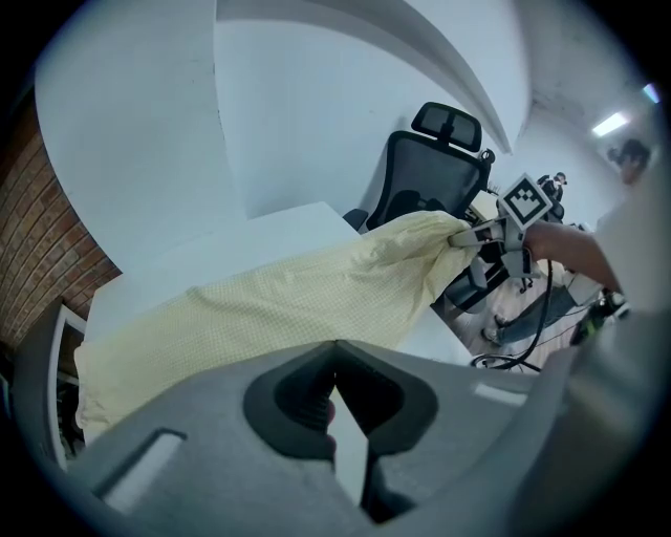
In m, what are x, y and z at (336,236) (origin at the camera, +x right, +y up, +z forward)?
(0.003, 0.067, 0.373)

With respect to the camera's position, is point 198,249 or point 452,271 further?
point 198,249

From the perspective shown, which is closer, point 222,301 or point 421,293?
point 222,301

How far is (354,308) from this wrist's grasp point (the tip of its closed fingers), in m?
0.137

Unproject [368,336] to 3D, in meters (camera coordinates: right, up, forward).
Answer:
(0.050, -0.107, 0.221)

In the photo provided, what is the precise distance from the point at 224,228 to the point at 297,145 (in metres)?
0.386

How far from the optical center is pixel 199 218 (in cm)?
31.1

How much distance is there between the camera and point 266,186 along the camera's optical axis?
529 millimetres

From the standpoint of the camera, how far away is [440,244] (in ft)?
0.929

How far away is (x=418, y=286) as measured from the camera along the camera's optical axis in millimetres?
279

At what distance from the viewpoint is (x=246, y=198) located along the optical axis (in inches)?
20.28

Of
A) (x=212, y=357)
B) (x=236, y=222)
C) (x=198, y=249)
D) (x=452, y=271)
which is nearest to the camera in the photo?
(x=212, y=357)

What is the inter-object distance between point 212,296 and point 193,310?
0.043 metres

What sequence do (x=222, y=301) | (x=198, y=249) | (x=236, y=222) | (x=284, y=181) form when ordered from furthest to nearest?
(x=284, y=181), (x=236, y=222), (x=198, y=249), (x=222, y=301)

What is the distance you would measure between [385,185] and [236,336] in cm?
89.3

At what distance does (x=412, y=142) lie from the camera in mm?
627

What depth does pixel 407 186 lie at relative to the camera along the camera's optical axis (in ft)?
2.414

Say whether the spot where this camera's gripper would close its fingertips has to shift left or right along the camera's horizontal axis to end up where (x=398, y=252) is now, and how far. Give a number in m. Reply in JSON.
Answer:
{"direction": "right", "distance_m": 0.121}

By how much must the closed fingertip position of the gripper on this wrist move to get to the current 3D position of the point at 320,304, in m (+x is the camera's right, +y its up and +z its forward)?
(-0.031, -0.010, 0.134)

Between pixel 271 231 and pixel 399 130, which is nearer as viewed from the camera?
pixel 271 231

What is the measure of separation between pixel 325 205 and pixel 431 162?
0.625 m

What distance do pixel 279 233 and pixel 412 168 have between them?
2.451 ft

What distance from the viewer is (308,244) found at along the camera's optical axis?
344 millimetres

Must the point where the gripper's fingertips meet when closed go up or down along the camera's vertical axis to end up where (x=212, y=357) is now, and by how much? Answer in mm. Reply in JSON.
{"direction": "down", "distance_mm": 81}

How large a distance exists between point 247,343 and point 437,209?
93.2 centimetres

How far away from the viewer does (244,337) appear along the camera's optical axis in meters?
0.202

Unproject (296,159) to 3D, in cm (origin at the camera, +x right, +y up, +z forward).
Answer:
(-14.5, 39.2, 52.0)
